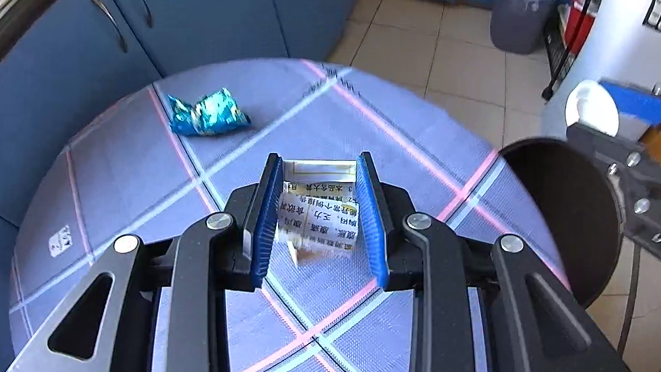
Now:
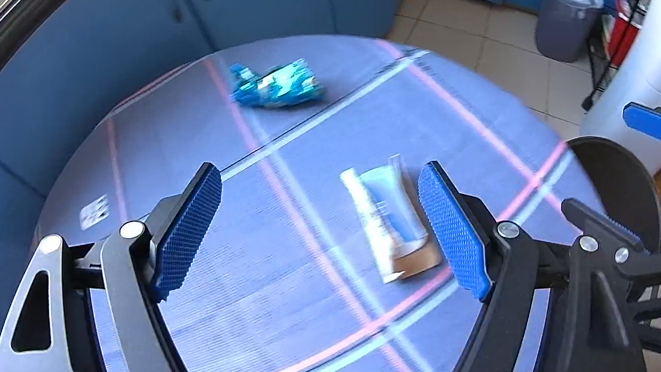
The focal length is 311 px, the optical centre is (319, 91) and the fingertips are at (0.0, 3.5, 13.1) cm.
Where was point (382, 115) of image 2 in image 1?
[306, 138]
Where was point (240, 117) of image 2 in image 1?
[179, 146]
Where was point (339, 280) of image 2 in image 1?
[269, 296]
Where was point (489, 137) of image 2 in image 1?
[412, 154]
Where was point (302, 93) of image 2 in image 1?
[230, 121]
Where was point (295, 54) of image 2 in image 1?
[224, 81]
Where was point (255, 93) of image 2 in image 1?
[189, 123]
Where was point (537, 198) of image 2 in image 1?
[464, 210]
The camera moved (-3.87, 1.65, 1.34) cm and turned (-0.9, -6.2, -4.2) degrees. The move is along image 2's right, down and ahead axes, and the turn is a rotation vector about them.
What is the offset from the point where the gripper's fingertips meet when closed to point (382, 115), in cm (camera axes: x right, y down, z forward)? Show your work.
Match in image 1: (306, 138)
Lens distortion: small
With the camera's turn undone = (306, 138) rotated by (0.9, 6.2, 4.2) degrees = (336, 133)
Disparity in x = 336 - 382 = -46 px
Pixels from centre = 336 - 319 = 17 px
Depth = (focal length * move right - pixels from centre * move ahead) / disparity = (311 * (-3.87) - 17 * 1.34) / (-46) = (-1203.57 - 22.78) / (-46) = -1226.35 / (-46) = 26.7 cm
Right of the camera = (x - centre x) * depth / focal length = (382 - 319) * 26.7 / 311 = 5.4 cm
Down from the camera = (y - centre y) * depth / focal length = (115 - 91) * 26.7 / 311 = 2.1 cm
From the fingertips = (right, down, depth) - fingertips = (5.4, 2.1, 26.7) - (0.0, 3.5, 13.1) = (5.4, -1.4, 13.6) cm
Between the fingers? no
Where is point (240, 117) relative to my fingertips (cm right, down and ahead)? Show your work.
Match in image 1: (179, 146)
Lens distortion: too large to triangulate
Estimated depth ~ 28.7 cm
Right of the camera ~ -7.5 cm
Down from the camera ~ 2.5 cm
From the fingertips = (right, down, depth) - fingertips = (-7.5, 2.5, 28.7) - (0.0, 3.5, 13.1) = (-7.5, -1.0, 15.6) cm
Between the fingers? no
